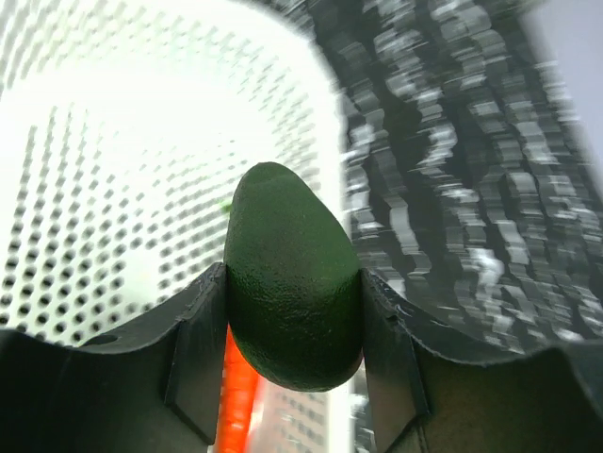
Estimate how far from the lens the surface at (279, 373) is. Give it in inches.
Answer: It's about 5 in away.
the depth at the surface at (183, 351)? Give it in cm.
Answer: The surface at (183, 351) sits about 8 cm away.
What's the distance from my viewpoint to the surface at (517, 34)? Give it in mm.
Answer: 511 mm from the camera.
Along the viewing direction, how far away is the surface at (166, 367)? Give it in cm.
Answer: Close to 7 cm.
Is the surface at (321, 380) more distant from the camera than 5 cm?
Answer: yes
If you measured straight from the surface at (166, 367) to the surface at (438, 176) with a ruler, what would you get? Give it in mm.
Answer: Best guess: 379 mm.
